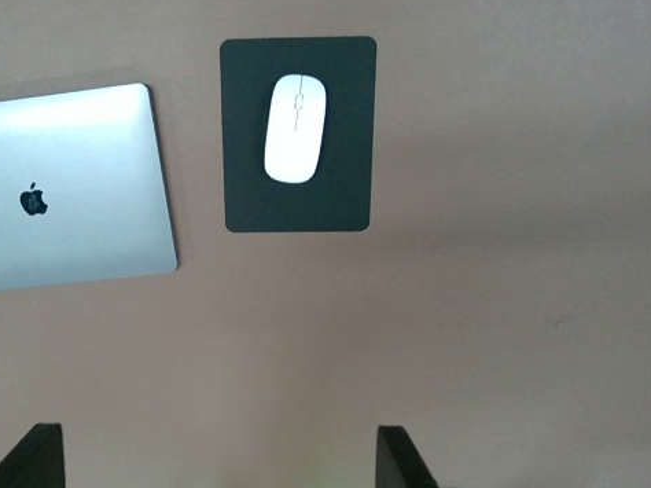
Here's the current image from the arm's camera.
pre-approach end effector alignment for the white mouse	right 2.1 inches, up 6.2 inches
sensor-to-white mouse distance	21.8 inches
